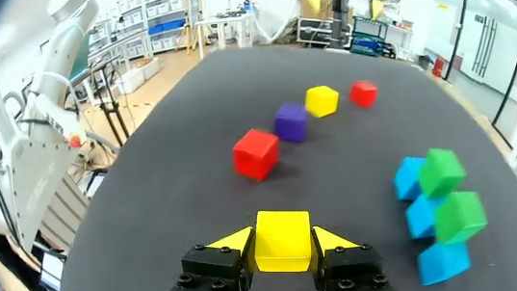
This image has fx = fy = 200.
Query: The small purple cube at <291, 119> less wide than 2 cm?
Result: no
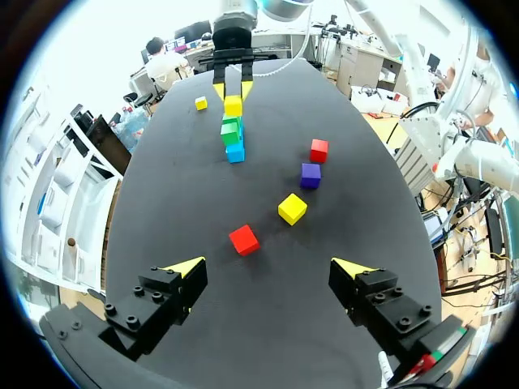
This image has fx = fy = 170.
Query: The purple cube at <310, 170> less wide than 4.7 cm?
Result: yes
